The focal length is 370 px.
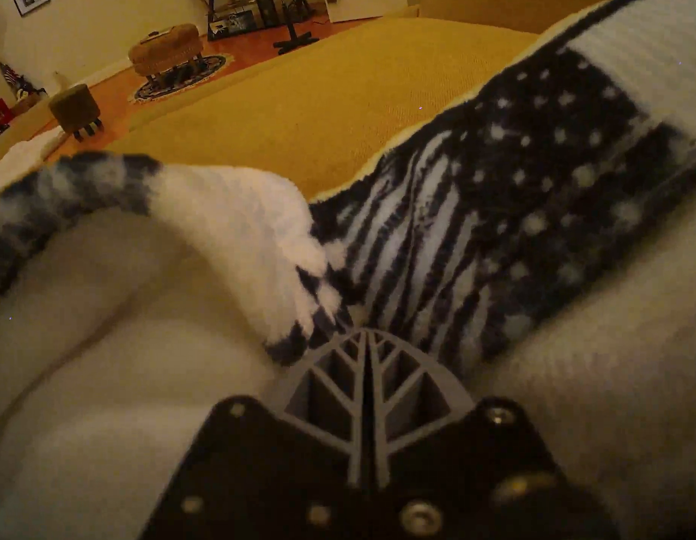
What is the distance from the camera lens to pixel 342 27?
9.903 ft

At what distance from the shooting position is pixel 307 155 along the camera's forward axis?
30.4 centimetres

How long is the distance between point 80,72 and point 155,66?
6.270ft

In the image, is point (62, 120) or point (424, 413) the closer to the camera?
point (424, 413)

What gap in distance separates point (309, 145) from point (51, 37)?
5.14m

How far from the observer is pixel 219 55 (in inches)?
131.70

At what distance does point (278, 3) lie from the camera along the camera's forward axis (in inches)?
136.59

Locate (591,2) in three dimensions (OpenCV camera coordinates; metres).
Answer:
(0.302, -0.327, 0.365)

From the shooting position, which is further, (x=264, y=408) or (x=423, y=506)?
(x=264, y=408)

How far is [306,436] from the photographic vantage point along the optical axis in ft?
0.24

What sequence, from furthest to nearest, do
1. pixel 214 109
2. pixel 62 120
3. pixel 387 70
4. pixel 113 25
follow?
pixel 113 25 → pixel 62 120 → pixel 214 109 → pixel 387 70

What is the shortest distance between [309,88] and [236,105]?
0.308 feet

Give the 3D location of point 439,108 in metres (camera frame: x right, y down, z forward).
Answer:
(0.082, -0.144, 0.313)

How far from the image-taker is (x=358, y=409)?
84 mm

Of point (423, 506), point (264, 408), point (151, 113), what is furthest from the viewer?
point (151, 113)

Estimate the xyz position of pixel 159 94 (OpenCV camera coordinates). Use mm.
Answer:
(-1596, -1448, 2873)

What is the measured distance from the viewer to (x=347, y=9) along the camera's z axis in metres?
3.08

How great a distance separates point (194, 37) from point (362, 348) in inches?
141.90

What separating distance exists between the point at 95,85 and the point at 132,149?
4852 millimetres

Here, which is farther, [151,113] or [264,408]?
[151,113]

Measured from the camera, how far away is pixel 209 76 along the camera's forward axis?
9.452 ft

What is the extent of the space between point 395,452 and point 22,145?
165.94 inches

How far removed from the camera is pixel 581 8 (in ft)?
1.24
